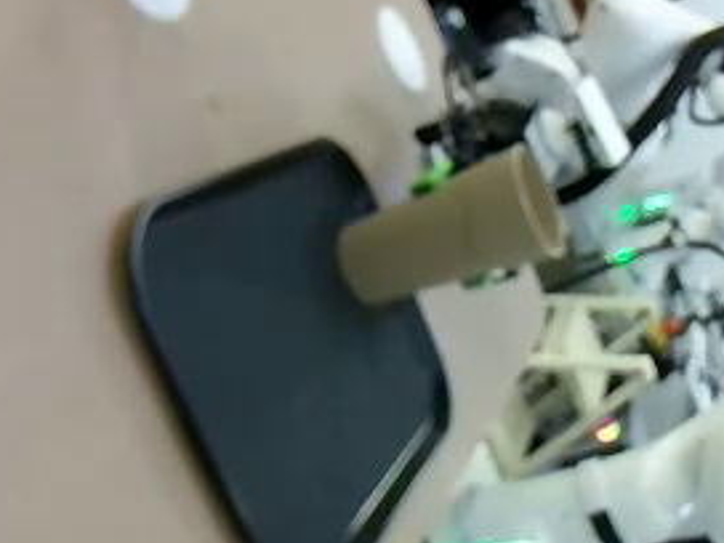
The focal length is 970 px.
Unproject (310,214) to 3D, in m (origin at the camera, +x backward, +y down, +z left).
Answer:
(-0.731, -0.043, 0.039)

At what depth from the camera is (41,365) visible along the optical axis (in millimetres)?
446

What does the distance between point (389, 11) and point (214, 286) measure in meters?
0.552

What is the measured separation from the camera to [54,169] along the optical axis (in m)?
0.497

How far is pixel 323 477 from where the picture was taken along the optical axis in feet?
2.062

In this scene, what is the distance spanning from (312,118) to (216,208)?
19.8 centimetres

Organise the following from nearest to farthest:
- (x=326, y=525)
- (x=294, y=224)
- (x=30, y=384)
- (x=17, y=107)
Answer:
(x=30, y=384)
(x=17, y=107)
(x=326, y=525)
(x=294, y=224)

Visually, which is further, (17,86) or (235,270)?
(235,270)

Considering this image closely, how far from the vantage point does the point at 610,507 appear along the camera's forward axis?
103.5 centimetres

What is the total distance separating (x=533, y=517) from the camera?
1072mm

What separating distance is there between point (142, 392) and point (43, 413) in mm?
75

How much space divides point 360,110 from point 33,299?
1.599 feet

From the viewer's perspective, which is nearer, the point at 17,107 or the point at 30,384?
the point at 30,384

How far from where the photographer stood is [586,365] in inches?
84.04

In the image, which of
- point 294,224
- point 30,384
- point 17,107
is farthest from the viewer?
point 294,224

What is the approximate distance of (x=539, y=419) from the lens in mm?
2480

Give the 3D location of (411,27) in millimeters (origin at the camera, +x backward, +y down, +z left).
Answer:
(-1090, -278, -54)

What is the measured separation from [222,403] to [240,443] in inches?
1.04

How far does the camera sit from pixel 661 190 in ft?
8.110

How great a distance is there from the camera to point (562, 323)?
2.290 metres

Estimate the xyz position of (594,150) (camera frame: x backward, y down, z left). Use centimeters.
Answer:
(-80.5, -10.3, -19.6)

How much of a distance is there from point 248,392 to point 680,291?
237.7 centimetres

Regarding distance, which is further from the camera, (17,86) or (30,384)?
(17,86)
